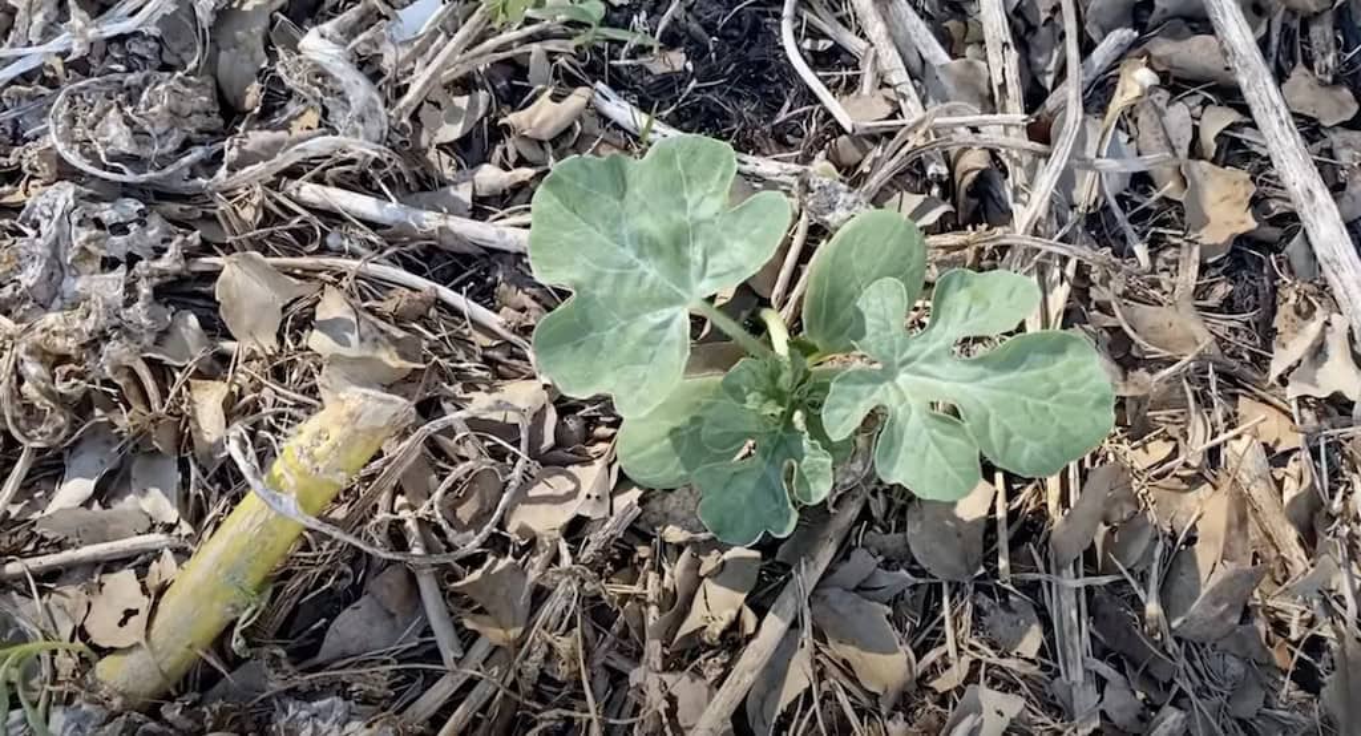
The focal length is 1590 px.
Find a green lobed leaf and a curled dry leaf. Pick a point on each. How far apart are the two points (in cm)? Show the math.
Green lobed leaf: at (985, 391), depth: about 42.8 cm
Curled dry leaf: at (863, 641), depth: about 47.0 cm
Difference in the image plane: about 8.0 cm
Depth difference = 47.0 - 42.8 = 4.2 cm
Total distance = sqrt(difference in the image plane^2 + depth difference^2) = sqrt(8.0^2 + 4.2^2) = 9.0 cm
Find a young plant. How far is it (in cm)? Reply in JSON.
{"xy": [807, 377], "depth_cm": 46.2}
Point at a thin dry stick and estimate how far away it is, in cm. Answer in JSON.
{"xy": [391, 278], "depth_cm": 50.1}
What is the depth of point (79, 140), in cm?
51.2
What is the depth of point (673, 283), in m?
0.441
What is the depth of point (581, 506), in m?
0.478
